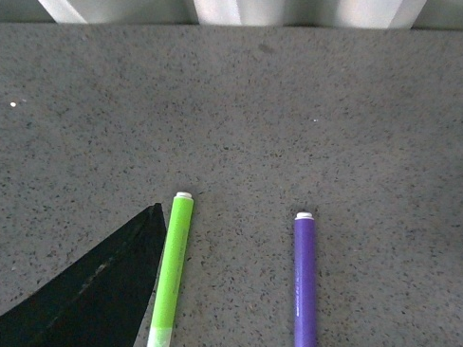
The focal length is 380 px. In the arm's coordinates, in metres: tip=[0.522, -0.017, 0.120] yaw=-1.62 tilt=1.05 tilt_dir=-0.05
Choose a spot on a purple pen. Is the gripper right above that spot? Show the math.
Purple pen: pixel (304, 281)
Where the gripper would land: (284, 309)
Gap right in the picture ≈ 0.014 m
Gap up in the picture ≈ 0.018 m
Picture right, in the arm's axes = (cos(yaw), sin(yaw)) = (cos(-1.62), sin(-1.62)) = (-0.049, -0.999)
Picture up, in the arm's axes = (-sin(yaw), cos(yaw)) = (0.999, -0.049)
Move = gap right × picture right + gap up × picture up = 0.014 × (-0.049, -0.999) + 0.018 × (0.999, -0.049) = (0.017, -0.015) m
New position = tip + move = (0.522, -0.017) + (0.017, -0.015) = (0.539, -0.032) m
Distance to move = √(0.017² + (-0.015)²) = 0.023 m
Lined up (within 0.02 m)? 0.023 ≥ 0.02, so no
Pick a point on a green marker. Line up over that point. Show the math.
Green marker: pixel (171, 274)
Where the gripper would land: (284, 309)
Gap right in the picture ≈ -0.083 m
Gap up in the picture ≈ 0.021 m
Picture right, in the arm's axes = (cos(yaw), sin(yaw)) = (cos(-1.62), sin(-1.62)) = (-0.049, -0.999)
Picture up, in the arm's axes = (-sin(yaw), cos(yaw)) = (0.999, -0.049)
Move = gap right × picture right + gap up × picture up = -0.083 × (-0.049, -0.999) + 0.021 × (0.999, -0.049) = (0.025, 0.082) m
New position = tip + move = (0.522, -0.017) + (0.025, 0.082) = (0.547, 0.065) m
Distance to move = √(0.025² + 0.082²) = 0.086 m
Already lined up (within 0.02 m)? 0.086 ≥ 0.02, so no
